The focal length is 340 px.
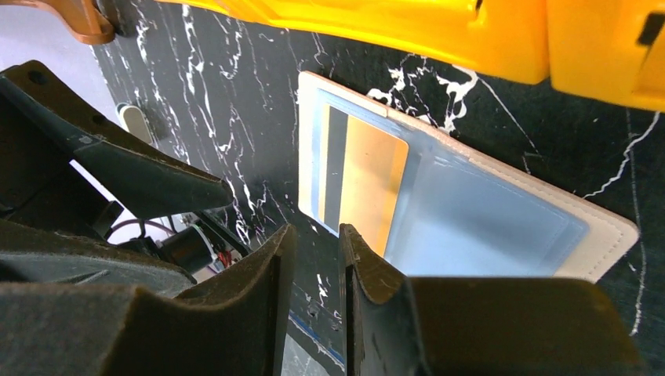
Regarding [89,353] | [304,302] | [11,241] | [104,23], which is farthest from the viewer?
[104,23]

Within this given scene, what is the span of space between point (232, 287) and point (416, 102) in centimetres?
10.9

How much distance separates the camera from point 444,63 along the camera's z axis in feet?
0.43

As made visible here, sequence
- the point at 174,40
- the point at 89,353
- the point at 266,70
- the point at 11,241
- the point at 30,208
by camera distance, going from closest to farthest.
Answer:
1. the point at 89,353
2. the point at 11,241
3. the point at 30,208
4. the point at 266,70
5. the point at 174,40

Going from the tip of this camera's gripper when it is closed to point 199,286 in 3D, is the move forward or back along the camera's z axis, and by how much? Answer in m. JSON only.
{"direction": "back", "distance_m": 0.070}

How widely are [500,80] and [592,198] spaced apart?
5.1 cm

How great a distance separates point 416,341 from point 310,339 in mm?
383

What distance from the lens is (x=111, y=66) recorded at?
486mm

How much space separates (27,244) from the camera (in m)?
0.13

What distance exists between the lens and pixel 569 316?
3.2 centimetres

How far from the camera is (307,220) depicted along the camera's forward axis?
26.6 centimetres

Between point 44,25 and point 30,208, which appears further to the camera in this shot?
point 44,25

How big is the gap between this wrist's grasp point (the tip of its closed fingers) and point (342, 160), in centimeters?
5.3

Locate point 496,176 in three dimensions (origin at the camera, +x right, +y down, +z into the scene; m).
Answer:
(0.063, -0.006, 0.131)

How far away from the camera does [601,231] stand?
0.11 m

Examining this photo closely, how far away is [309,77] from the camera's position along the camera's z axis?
18.1cm

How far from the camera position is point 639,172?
101 mm

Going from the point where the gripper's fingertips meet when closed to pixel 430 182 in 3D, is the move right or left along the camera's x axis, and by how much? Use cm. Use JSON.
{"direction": "right", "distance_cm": 5.2}

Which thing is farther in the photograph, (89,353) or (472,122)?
(472,122)

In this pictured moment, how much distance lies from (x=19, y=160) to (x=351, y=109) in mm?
166

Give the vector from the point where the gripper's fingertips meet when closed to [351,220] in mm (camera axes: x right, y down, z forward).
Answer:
(19, 0, 59)

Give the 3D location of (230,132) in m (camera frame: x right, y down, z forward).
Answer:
(-0.089, -0.051, 0.294)

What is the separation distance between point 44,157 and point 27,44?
492 millimetres

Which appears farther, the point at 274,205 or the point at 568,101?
the point at 274,205

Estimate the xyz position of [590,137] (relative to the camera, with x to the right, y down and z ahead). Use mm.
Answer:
(81, -17, 106)

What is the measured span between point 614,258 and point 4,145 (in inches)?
10.30

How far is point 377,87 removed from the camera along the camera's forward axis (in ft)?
0.52
